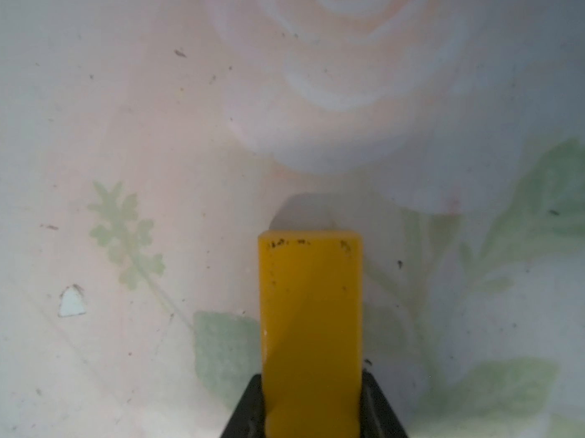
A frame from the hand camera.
> Gripper needs to face the rectangular amber block near (310, 312). What's the shift across and up/down? Round it.
left 0 cm, up 3 cm
